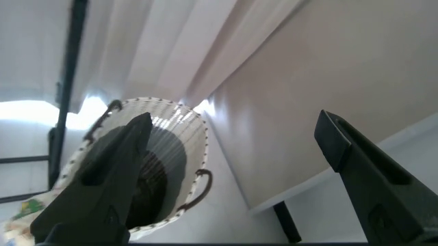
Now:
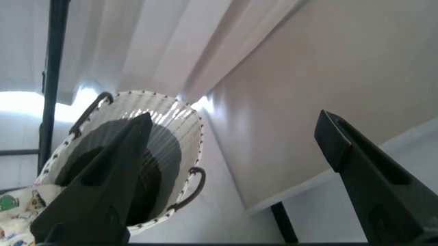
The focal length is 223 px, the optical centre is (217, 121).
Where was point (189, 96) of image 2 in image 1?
[191, 100]
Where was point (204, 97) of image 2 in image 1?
[205, 100]
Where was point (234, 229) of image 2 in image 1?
[238, 230]
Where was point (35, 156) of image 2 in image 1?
[45, 162]
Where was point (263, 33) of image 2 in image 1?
[262, 38]
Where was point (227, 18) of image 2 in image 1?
[227, 25]
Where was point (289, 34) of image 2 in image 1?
[287, 38]
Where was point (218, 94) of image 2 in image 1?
[219, 97]
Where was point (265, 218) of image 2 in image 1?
[269, 217]
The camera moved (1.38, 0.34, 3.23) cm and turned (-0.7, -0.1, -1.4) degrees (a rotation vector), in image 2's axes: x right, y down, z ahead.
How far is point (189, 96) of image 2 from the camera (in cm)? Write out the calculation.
In image 1: (191, 100)
Lens distortion: small
With the camera's turn undone = (191, 100) rotated by (0.7, 0.1, 1.4) degrees = (192, 97)
Disparity in x = 192 − 189 = 3 px, too small to triangulate
Estimated depth ≈ 127.1 cm
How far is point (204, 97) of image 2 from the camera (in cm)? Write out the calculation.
In image 1: (205, 100)
Lens distortion: small
With the camera's turn undone = (205, 100) rotated by (0.7, 0.1, 1.4) degrees = (206, 97)
Disparity in x = 206 − 204 = 2 px, too small to triangulate
Estimated depth ≈ 157.7 cm
